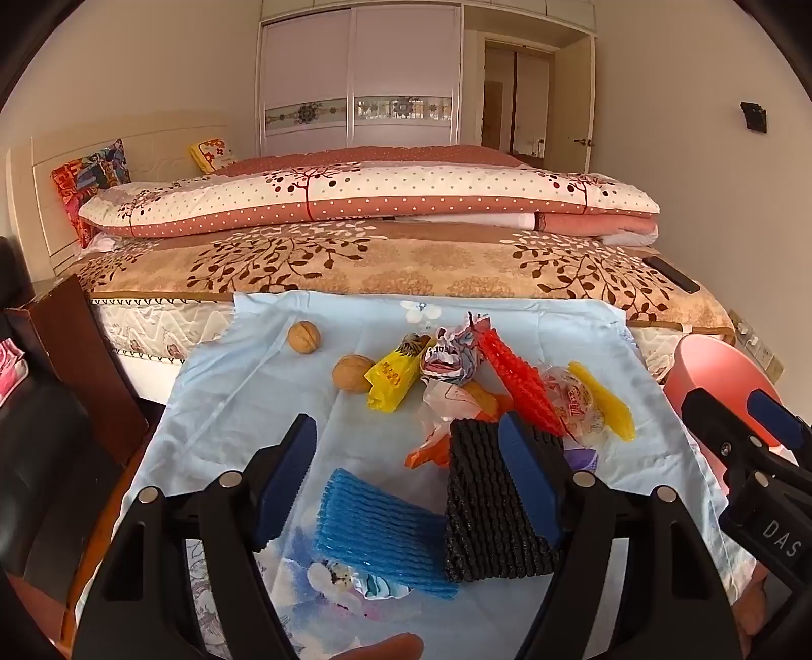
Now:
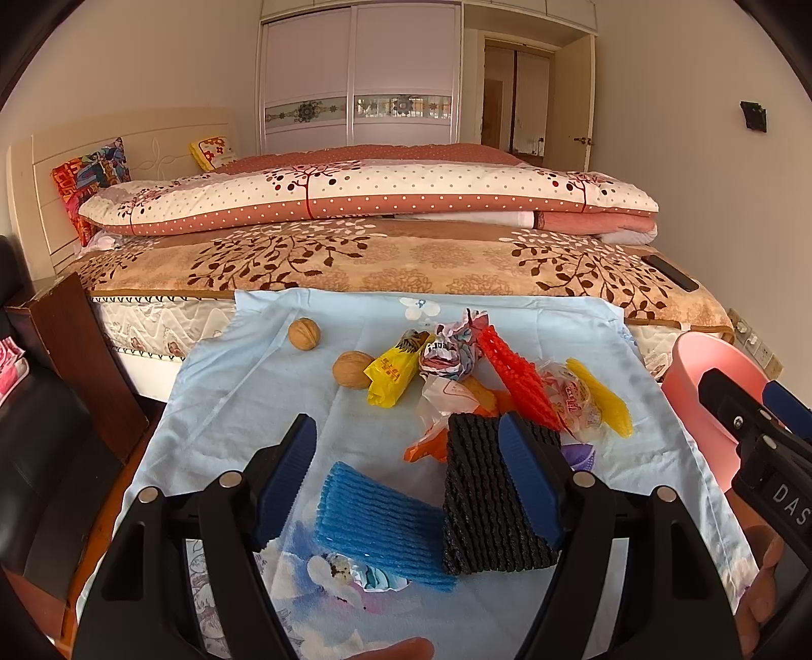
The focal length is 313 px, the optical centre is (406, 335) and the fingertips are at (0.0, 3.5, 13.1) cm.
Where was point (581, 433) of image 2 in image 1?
[584, 437]
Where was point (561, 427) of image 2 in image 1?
[564, 432]
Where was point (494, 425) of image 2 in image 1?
[496, 430]
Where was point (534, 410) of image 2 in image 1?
[536, 415]
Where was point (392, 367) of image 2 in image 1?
[393, 371]
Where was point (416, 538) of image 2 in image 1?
[417, 545]
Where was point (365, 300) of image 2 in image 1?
[365, 303]
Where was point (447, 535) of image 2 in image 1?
[449, 542]
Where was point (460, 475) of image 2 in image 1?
[462, 482]
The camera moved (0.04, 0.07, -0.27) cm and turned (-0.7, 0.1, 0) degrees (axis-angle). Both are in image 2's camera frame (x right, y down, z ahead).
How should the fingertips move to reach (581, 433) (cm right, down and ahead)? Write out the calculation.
Match in image 1: (584, 437)
Lens distortion: too large to triangulate
Depth by eye ≈ 20.0 cm
Right of the camera ≈ 13.1 cm
Down from the camera ≈ 7.4 cm
From the fingertips = (right, down, depth) - fingertips = (13.1, 7.4, 20.0) - (0.0, 3.5, 13.1) = (13.1, 3.9, 6.9) cm
Is that point where the fingertips would close? no
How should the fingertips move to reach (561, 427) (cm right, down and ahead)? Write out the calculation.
Match in image 1: (564, 432)
Lens distortion: too large to triangulate
Depth by eye ≈ 20.4 cm
Right of the camera ≈ 11.4 cm
Down from the camera ≈ 6.8 cm
From the fingertips = (right, down, depth) - fingertips = (11.4, 6.8, 20.4) - (0.0, 3.5, 13.1) = (11.4, 3.3, 7.3) cm
Is that point where the fingertips would close? no
